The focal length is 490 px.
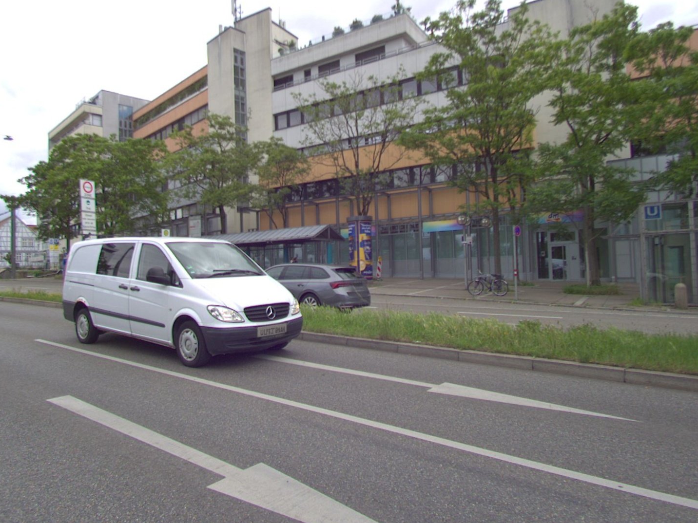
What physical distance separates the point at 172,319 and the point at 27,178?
4304cm

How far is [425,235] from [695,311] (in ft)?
72.8

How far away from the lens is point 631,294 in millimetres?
22122

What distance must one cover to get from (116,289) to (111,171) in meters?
38.0

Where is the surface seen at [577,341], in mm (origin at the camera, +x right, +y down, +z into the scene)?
(3032, 1037, 6852)

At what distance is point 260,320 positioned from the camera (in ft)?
25.2

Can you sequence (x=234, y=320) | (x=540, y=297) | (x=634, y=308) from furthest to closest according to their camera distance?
(x=540, y=297) > (x=634, y=308) > (x=234, y=320)

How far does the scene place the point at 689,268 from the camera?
1771 centimetres

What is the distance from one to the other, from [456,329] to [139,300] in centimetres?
509

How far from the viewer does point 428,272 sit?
3704cm

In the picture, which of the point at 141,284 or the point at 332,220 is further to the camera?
the point at 332,220

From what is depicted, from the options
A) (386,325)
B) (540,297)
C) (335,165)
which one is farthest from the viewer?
(335,165)

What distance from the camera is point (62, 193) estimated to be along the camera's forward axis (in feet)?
122

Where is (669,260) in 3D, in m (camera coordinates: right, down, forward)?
(11.03, -0.04, 18.01)

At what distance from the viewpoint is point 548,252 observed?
108 feet

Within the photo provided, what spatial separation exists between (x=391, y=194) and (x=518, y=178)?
1113 cm

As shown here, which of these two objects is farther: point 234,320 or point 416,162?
point 416,162

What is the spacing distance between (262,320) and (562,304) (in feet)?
46.9

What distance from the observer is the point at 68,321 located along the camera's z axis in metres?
8.77

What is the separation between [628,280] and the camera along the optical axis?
30.8 m

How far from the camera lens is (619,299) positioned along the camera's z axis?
2022cm

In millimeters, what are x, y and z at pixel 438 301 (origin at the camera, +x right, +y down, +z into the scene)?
(3784, 1650, 21344)
